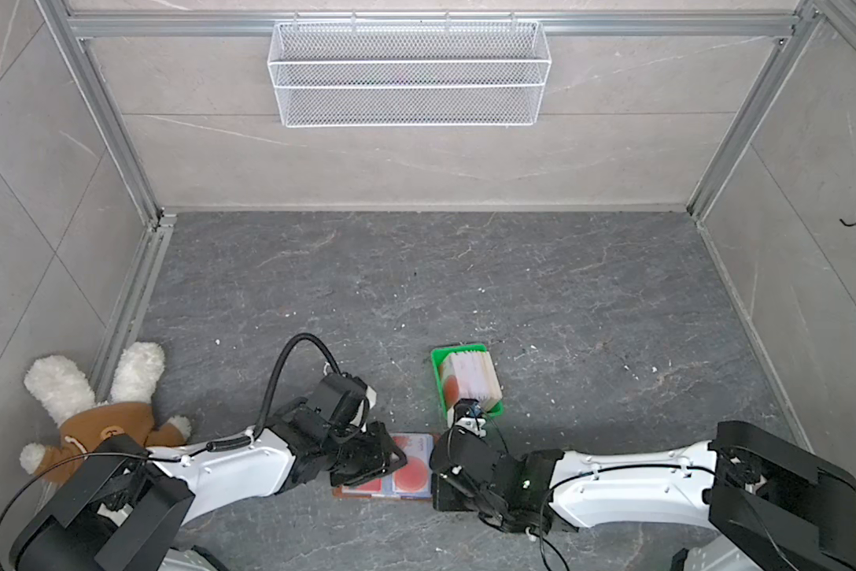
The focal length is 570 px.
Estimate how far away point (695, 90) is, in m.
1.059
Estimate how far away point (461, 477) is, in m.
0.667
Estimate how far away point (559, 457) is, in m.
0.625
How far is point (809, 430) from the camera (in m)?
0.960
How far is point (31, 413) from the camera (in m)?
0.845
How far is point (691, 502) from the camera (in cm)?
47.7
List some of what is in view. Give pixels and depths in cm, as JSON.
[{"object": "white wire mesh basket", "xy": [315, 84], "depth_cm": 95.6}]
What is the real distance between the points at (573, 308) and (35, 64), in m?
0.990
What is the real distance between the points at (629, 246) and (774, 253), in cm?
25.0
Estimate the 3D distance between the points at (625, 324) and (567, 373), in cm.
16.1
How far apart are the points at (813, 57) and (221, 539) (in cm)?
120.7
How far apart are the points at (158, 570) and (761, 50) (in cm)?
115.6
